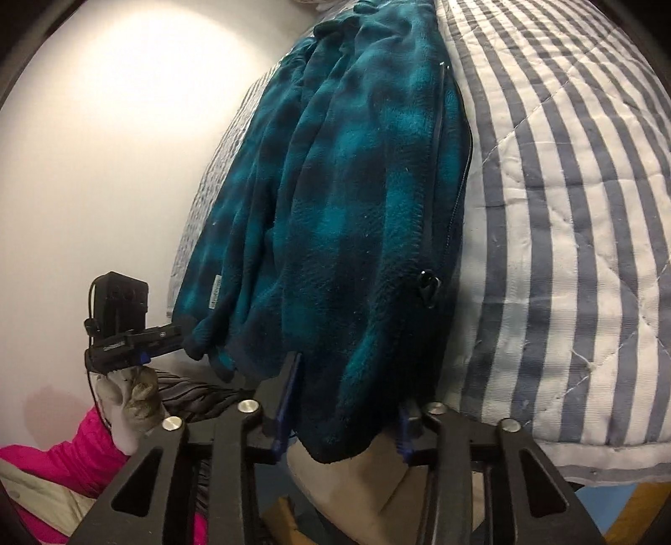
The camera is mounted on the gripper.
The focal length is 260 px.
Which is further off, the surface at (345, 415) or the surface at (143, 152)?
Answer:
The surface at (143, 152)
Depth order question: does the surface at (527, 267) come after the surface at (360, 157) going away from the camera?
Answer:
No
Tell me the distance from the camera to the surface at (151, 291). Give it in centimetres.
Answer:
About 51.6cm
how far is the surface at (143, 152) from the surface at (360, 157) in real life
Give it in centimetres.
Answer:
About 65.3cm
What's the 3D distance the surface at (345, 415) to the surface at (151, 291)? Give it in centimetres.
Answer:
About 62.7cm
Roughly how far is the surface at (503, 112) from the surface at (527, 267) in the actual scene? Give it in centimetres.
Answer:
About 9.6cm
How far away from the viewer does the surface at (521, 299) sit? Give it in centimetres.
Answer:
About 8.8cm
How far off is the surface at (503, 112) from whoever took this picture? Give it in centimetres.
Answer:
About 9.9cm
